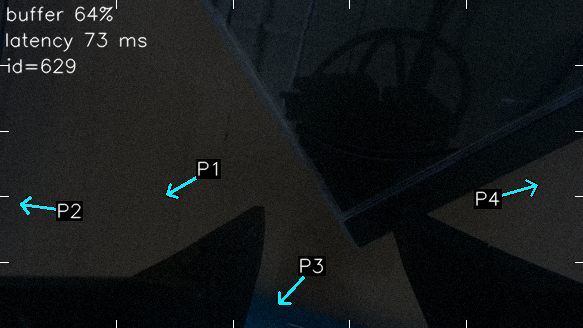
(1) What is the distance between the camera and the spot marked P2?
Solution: The spot marked P2 lies at roughly 5.2 inches from the camera.
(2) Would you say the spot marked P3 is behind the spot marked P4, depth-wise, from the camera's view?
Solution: Yes.
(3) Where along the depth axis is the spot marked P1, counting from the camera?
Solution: Measured from the camera, the spot marked P1 is 4.9 inches away.
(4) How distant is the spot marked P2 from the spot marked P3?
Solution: A string stretched from the spot marked P3 to the spot marked P2 would measure 4.9 inches.
